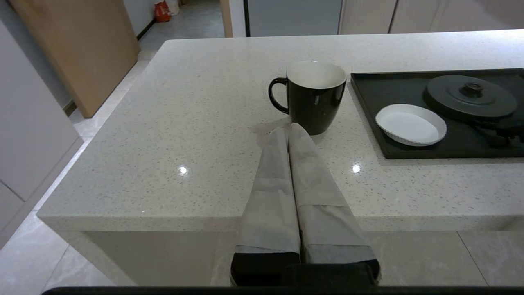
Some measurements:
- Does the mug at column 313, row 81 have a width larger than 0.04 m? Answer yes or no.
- yes
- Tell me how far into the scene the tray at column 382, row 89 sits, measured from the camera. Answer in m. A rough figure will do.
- Looks like 0.55 m.
